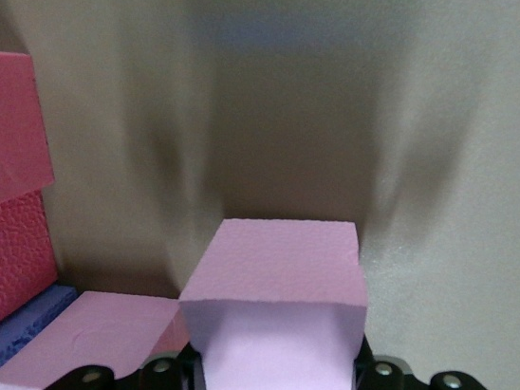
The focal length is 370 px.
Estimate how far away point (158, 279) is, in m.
0.196
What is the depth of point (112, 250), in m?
0.193
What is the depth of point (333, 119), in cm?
15.2
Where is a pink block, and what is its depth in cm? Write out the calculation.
Location: (26, 171)
Edge pixels: (26, 55), (26, 193)
Apparent span = 193 - 55 = 138 px
True span ~ 6.0 cm
Distance = focal length * true span / apparent span = 370 * 6.0 / 138 = 16.1 cm
